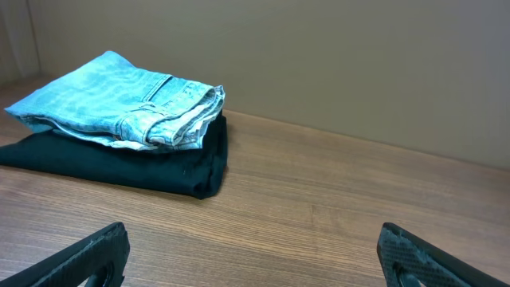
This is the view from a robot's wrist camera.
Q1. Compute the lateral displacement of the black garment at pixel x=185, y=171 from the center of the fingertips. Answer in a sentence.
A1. The arm's lateral step to align the jaws with the black garment at pixel x=185, y=171 is 0.092 metres left.

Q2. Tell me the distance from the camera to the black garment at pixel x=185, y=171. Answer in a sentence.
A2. Seen from the camera, the black garment at pixel x=185, y=171 lies at a depth of 0.340 metres.

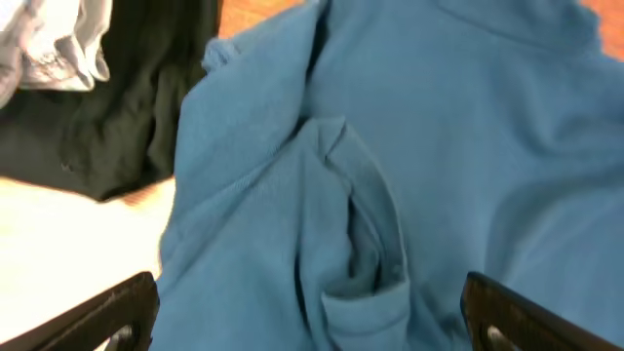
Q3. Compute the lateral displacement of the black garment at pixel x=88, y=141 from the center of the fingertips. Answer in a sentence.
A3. The arm's lateral step to align the jaws with the black garment is 0.122 metres left.

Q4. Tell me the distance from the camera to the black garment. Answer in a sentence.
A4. Seen from the camera, the black garment lies at a depth of 0.172 metres.

